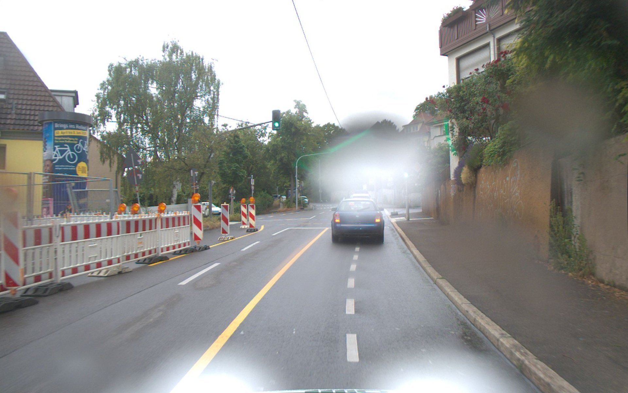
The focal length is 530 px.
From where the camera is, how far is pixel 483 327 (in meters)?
6.24

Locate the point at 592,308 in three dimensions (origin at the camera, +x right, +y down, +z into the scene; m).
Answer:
(3.42, 1.36, 6.59)

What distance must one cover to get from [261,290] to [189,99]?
29.0m

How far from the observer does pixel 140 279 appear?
9.84 meters

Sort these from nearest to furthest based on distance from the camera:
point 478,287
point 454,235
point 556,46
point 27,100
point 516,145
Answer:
point 556,46 < point 478,287 < point 516,145 < point 454,235 < point 27,100

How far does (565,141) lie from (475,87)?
9.69 m

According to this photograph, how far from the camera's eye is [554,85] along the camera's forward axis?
380 inches

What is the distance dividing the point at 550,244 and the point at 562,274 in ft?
2.27

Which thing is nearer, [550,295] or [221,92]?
[550,295]

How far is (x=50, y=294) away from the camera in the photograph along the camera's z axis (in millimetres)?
7844

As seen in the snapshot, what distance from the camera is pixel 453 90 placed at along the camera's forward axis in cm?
2130

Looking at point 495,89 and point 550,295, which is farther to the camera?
point 495,89

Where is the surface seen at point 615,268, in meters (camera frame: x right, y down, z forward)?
(4.48, 1.08, 7.99)

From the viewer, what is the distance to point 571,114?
9758mm

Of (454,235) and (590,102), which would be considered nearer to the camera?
(590,102)

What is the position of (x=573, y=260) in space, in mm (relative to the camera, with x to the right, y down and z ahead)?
(4280, 1083, 8902)

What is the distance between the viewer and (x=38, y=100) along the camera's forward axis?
2860 cm

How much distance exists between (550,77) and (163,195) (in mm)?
29448

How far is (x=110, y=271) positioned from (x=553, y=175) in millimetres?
8998

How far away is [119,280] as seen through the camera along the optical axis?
33.9 feet

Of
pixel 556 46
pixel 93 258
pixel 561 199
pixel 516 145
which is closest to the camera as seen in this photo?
pixel 556 46

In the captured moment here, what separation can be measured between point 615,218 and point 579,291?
133cm

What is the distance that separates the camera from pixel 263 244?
55.3ft
